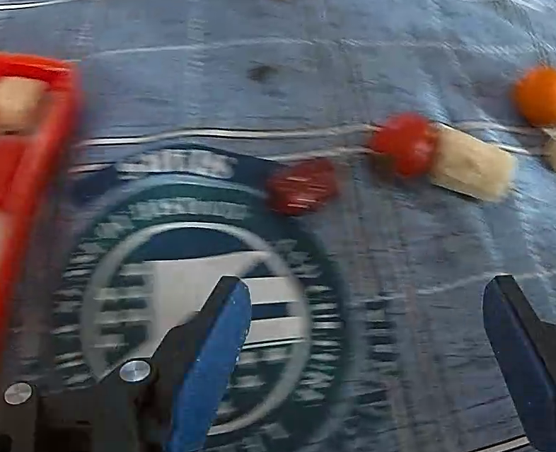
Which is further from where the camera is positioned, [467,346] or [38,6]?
[38,6]

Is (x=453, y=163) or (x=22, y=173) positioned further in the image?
(x=453, y=163)

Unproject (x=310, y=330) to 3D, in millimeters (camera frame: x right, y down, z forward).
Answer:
(11, 39, 159)

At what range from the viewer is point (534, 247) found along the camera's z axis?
0.17 m

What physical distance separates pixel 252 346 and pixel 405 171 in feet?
0.31

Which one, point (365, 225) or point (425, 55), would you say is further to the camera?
point (425, 55)

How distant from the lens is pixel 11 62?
0.18 metres

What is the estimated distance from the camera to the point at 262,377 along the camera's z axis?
0.492ft

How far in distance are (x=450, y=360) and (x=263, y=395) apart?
0.231 ft

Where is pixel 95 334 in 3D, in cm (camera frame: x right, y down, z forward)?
(-7.1, 4.2, 15.3)

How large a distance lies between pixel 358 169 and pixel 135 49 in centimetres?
14.4

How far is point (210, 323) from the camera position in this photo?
9.6cm

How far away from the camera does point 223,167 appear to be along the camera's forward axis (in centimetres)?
19.0

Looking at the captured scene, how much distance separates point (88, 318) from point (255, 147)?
4.12 inches

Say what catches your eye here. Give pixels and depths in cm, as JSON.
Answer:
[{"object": "tray", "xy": [27, 172], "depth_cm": 15.1}]

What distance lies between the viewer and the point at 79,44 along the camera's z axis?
22.8cm

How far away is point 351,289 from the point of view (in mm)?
167

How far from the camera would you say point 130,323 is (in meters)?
0.16
